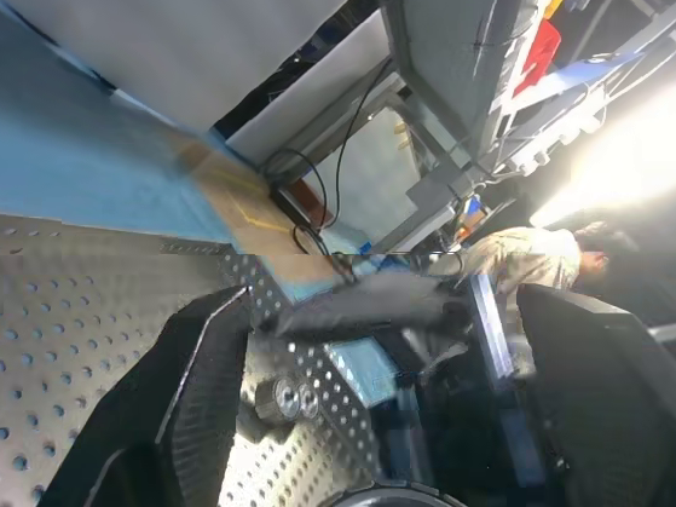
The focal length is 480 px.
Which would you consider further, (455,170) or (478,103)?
(455,170)

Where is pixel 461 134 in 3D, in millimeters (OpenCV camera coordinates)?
(245, -236, 948)

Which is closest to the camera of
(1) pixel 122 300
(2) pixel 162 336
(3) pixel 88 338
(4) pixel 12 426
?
(2) pixel 162 336

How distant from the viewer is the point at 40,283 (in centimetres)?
27.9

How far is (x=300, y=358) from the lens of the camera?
488 millimetres

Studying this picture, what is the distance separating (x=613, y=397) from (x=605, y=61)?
3.518 feet

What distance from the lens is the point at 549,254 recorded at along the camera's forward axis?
1251 millimetres

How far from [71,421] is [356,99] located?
965 millimetres

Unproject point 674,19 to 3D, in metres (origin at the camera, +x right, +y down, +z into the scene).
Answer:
(0.663, -0.462, 0.934)

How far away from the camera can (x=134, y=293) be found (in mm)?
356

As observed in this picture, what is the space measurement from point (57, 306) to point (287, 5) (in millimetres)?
603

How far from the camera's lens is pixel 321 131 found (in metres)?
1.101

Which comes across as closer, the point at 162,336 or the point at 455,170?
the point at 162,336

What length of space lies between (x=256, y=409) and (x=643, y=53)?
3.402 ft

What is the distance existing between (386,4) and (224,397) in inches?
32.31

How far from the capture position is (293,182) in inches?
43.93

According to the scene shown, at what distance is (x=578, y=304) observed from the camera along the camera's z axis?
0.087m

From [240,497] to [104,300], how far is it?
0.525 ft

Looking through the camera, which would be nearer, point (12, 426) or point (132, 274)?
point (12, 426)

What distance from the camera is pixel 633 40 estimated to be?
94.0cm

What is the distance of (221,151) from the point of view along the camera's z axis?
0.950 m

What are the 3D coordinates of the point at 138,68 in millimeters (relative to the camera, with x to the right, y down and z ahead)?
(-273, -253, 639)

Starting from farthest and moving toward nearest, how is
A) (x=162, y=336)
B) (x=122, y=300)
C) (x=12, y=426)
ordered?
(x=122, y=300) > (x=12, y=426) > (x=162, y=336)
